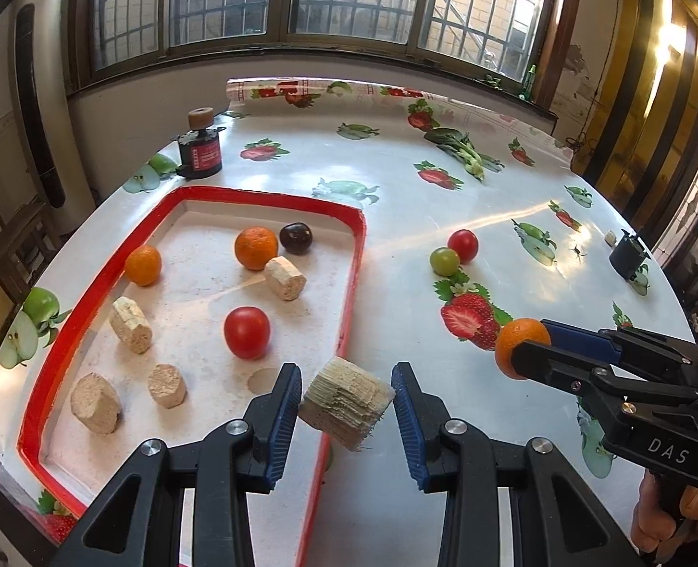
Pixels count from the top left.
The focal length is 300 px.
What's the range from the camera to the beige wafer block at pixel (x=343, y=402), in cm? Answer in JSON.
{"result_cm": 10.2}

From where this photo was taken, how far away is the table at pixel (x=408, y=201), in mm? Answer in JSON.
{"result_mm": 353}

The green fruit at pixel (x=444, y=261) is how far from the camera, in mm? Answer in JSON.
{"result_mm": 256}

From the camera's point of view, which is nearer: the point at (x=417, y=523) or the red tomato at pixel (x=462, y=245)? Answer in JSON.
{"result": "point at (x=417, y=523)"}

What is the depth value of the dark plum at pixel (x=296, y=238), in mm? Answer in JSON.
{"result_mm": 248}

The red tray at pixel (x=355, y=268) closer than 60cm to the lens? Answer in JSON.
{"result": true}

